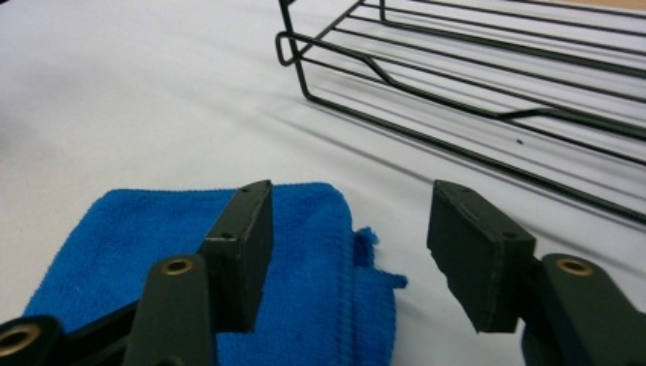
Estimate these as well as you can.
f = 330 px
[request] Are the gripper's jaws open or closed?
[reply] They are open.
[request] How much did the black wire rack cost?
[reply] The photo can't show what the rack cost, so I can't tell.
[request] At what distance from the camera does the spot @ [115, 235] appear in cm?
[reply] About 16.5cm
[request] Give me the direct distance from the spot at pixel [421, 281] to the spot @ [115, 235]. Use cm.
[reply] About 14.9cm
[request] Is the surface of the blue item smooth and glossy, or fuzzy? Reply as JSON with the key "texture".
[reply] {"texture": "fuzzy"}
